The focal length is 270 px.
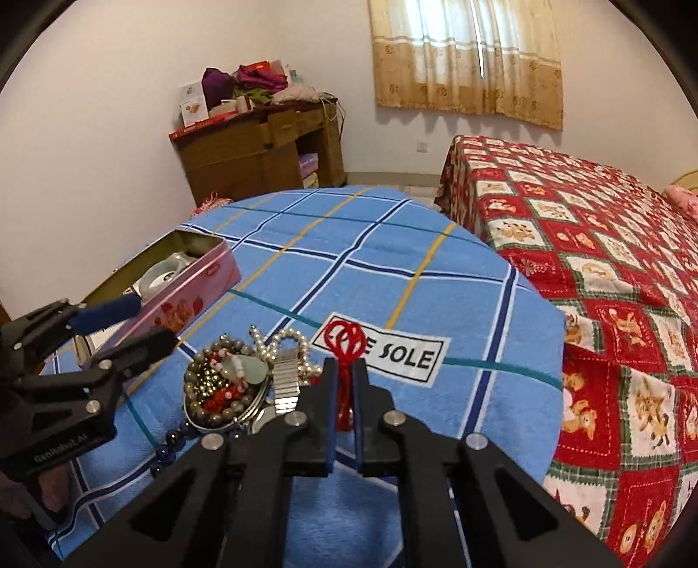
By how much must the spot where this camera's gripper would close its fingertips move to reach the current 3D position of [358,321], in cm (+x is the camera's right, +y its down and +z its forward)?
(1.2, -1.8, 7.5)

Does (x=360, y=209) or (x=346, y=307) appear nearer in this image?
(x=346, y=307)

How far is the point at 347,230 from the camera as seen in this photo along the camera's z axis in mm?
305

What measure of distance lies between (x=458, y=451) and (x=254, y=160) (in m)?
1.33

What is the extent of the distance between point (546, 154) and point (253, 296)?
4.118ft

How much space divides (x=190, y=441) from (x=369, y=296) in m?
0.18

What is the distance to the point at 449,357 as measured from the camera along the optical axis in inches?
6.00

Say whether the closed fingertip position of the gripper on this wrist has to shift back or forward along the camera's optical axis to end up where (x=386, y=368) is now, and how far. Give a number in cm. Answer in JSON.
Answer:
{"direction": "forward", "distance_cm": 3.8}

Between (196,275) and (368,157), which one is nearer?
(196,275)

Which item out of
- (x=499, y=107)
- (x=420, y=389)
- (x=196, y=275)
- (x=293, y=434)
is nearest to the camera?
(x=293, y=434)

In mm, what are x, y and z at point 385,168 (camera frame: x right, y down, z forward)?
(382, -1108, 2080)

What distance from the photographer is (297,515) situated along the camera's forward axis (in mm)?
98

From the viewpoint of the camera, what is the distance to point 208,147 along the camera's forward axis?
1100mm

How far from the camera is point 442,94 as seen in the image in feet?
4.69

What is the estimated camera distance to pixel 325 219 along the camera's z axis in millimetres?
339

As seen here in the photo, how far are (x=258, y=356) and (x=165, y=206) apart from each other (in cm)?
145.2

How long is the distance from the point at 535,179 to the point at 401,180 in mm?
1801

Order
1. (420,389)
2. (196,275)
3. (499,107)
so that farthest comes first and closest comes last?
1. (499,107)
2. (196,275)
3. (420,389)

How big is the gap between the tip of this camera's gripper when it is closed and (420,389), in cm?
5.2

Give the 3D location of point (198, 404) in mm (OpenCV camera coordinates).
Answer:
(-88, 66, 140)

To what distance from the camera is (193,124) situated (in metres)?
1.01

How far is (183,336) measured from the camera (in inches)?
8.72

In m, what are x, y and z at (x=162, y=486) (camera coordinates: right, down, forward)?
(-0.046, 0.048, 0.044)

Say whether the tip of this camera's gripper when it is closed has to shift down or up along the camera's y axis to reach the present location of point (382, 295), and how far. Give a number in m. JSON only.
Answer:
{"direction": "up", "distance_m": 0.039}

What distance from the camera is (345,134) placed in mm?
1953

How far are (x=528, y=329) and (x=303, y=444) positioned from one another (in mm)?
148
